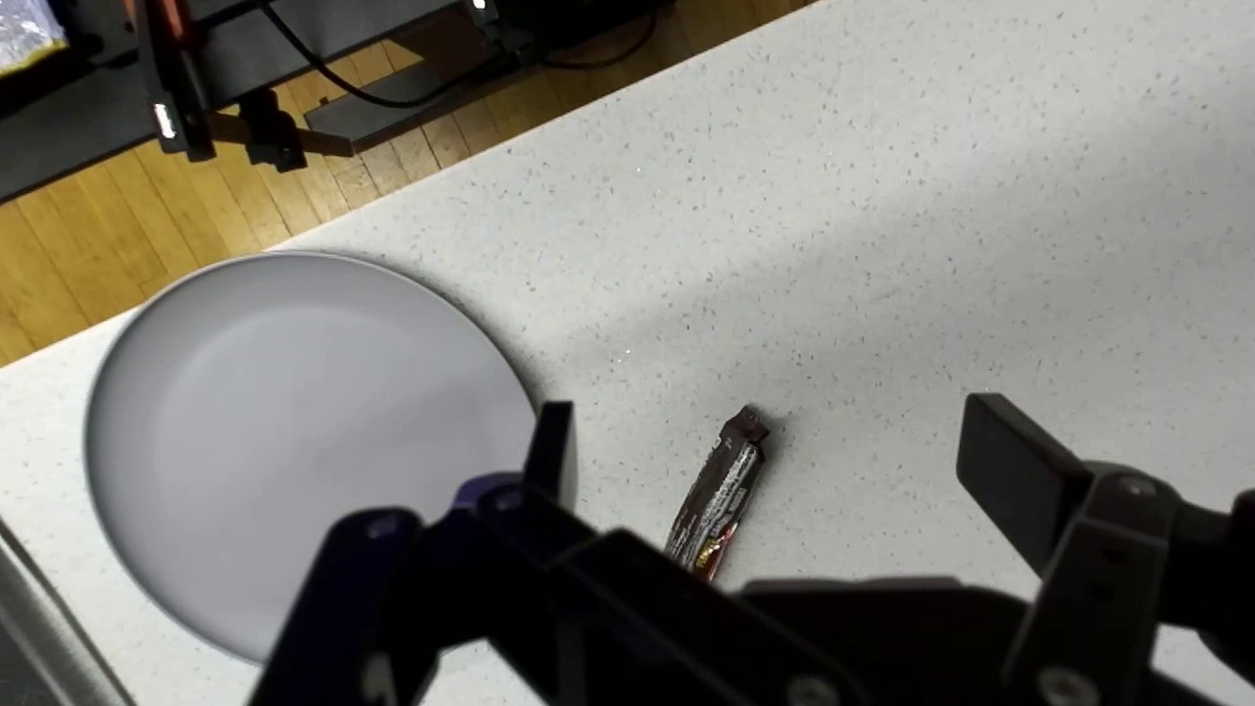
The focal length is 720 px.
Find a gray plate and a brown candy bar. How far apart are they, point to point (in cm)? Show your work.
Gray plate: pixel (307, 395), depth ≈ 41.5 cm
Brown candy bar: pixel (721, 491), depth ≈ 40.2 cm
Difference in the image plane ≈ 24.4 cm
Depth difference = 41.5 - 40.2 = 1.3 cm
Straight-line distance = √(difference in the image plane² + depth difference²) = √(24.4² + 1.3²) = 24.4 cm
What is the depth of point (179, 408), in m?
0.416
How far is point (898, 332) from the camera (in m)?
0.411
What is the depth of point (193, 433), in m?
0.420
